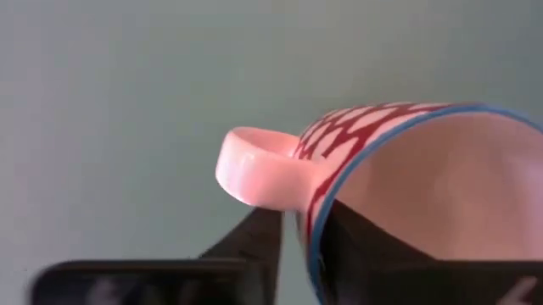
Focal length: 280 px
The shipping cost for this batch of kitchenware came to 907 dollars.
Query: Does the camera see the spot at (57, 241) from a shorter distance than the handle at (258, 165)?
Result: no
Query: Checking: how far is the spot at (98, 213) from the handle at (258, 165)? Answer in a sentence.
Result: It's about 0.150 m.
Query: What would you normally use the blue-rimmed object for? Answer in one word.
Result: Drinking
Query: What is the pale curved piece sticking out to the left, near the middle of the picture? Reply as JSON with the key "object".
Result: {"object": "handle"}
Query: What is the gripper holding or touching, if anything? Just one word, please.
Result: Mug
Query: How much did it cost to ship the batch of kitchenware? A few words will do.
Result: 907 dollars
